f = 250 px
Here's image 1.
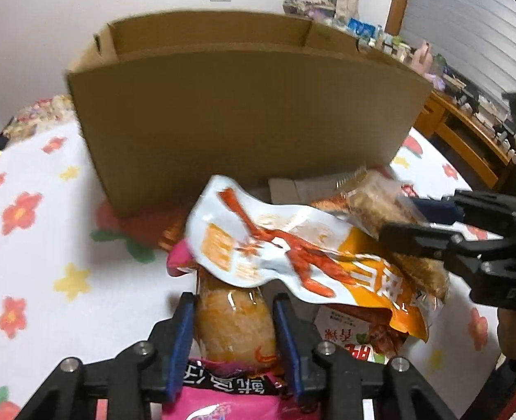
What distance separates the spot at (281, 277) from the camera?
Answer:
120 millimeters.
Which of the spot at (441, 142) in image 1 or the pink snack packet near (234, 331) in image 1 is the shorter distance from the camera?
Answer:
The pink snack packet near (234, 331) in image 1.
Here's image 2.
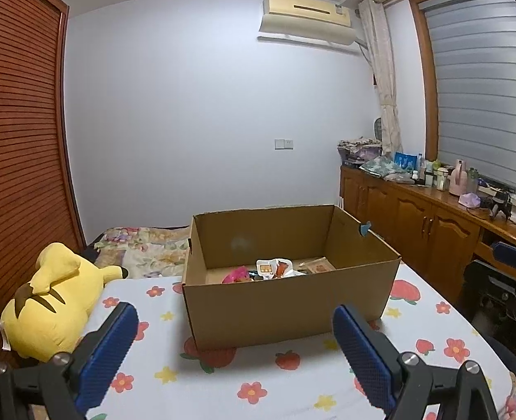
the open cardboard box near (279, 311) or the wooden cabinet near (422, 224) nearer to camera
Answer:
The open cardboard box.
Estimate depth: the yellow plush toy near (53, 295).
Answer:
472 millimeters.
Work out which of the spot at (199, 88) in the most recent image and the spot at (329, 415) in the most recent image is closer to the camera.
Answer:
The spot at (329, 415) in the most recent image.
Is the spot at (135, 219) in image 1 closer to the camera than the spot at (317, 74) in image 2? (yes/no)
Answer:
Yes.
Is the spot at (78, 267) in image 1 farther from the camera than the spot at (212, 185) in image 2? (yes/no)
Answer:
No.
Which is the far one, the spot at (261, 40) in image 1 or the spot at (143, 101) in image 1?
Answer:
The spot at (261, 40) in image 1.
